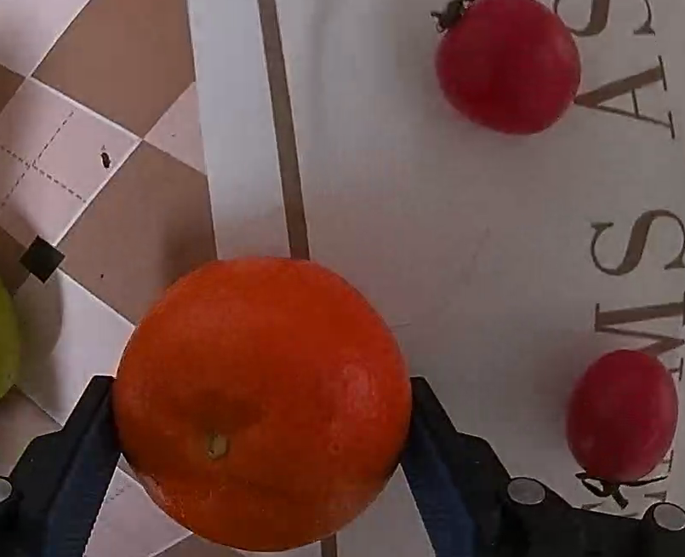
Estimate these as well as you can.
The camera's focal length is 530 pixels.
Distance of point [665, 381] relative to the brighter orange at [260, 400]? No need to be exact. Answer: 9 cm
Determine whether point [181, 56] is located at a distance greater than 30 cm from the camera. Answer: No
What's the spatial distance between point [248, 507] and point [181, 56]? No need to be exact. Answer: 11 cm
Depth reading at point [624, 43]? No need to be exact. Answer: 11 cm
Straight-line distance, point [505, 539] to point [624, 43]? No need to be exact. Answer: 12 cm
